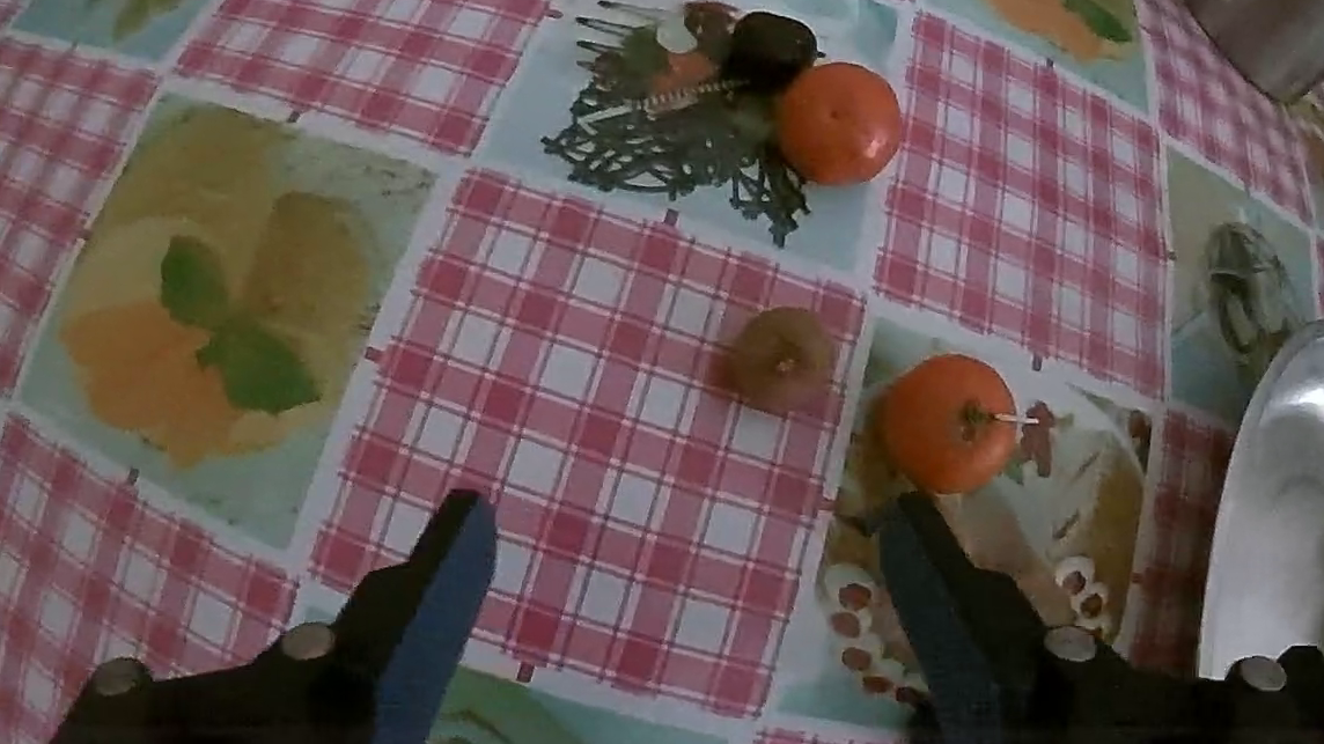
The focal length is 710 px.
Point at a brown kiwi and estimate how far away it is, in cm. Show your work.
Position in the image: (781, 361)
Edge pixels: (732, 386), (827, 333)
Size in the image = √((827 − 732)² + (386 − 333)²) = 109 px
Physical size ≈ 2.7 cm
Depth = focal length × physical size / size in the image = 710 × 2.7 / 109 = 17.6 cm
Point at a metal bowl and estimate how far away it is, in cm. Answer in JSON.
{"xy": [1263, 580], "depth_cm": 19.5}
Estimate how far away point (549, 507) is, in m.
0.172
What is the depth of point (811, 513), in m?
0.182
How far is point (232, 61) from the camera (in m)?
0.196
